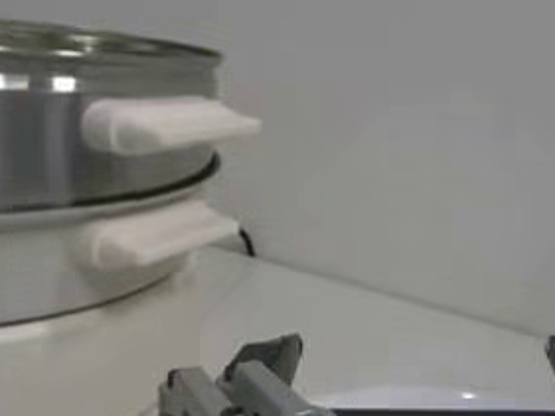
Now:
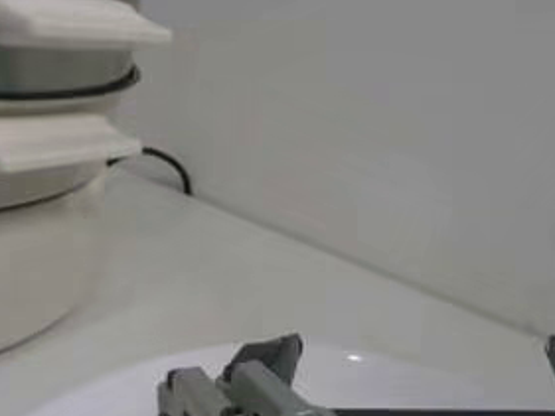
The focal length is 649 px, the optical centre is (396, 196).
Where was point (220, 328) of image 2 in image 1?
[312, 381]
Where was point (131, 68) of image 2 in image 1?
[213, 154]
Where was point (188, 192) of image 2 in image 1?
[252, 254]
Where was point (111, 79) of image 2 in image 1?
[202, 167]
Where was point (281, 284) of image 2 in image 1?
[357, 333]
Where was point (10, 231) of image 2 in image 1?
[134, 314]
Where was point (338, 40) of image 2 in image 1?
[381, 97]
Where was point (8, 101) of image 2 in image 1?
[131, 201]
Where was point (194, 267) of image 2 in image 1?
[275, 325]
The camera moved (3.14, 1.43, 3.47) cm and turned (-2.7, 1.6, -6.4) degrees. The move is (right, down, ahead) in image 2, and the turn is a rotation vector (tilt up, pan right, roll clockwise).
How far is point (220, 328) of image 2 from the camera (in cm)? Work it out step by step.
In image 1: (312, 381)
Lens distortion: small
Corrected for the turn = (312, 381) rotated by (2.7, -1.6, 6.4) degrees = (276, 338)
Parallax in x = 276 - 220 = 56 px
Pixels from centre = 276 - 396 = -120 px
Depth = (focal length * move right - pixels from centre * move ahead) / parallax = (649 * 3.14 - (-120) * 3.47) / 56 = (2037.86 - (-416.4)) / 56 = 2454.26 / 56 = 43.8 cm
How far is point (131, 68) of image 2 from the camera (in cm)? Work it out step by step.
In image 1: (213, 154)
Lens distortion: small
Corrected for the turn = (213, 154) rotated by (2.7, -1.6, 6.4) degrees = (200, 101)
Parallax in x = 200 - 131 = 69 px
Pixels from centre = 200 - 396 = -196 px
Depth = (focal length * move right - pixels from centre * move ahead) / parallax = (649 * 3.14 - (-196) * 3.47) / 69 = (2037.86 - (-680.12)) / 69 = 2717.98 / 69 = 39.4 cm
